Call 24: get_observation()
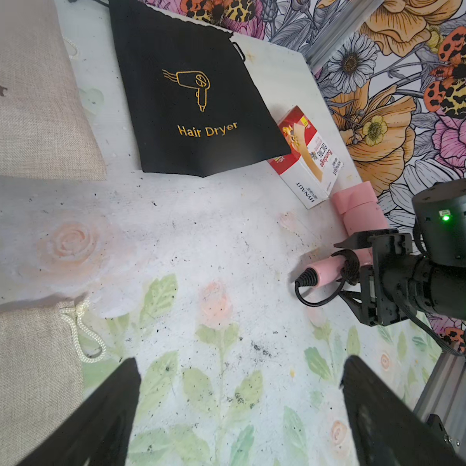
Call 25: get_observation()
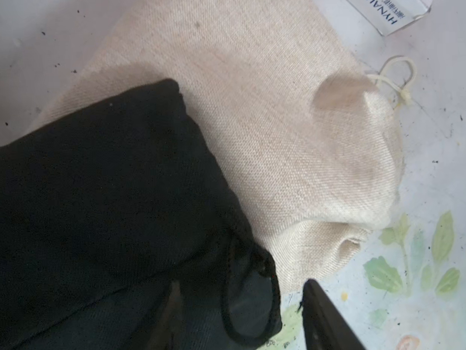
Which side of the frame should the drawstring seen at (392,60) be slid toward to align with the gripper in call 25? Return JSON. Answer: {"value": "left"}
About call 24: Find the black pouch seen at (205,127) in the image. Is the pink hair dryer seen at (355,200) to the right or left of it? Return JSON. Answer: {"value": "right"}
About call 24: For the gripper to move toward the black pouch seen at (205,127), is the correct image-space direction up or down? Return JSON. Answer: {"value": "up"}
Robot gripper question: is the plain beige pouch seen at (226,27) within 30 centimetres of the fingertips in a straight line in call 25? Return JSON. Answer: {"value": true}
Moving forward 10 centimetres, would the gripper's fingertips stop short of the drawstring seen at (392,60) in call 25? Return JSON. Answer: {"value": true}
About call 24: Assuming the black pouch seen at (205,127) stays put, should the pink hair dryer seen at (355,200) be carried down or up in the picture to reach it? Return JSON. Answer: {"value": "up"}
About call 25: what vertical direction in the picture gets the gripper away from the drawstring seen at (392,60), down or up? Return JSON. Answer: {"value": "down"}
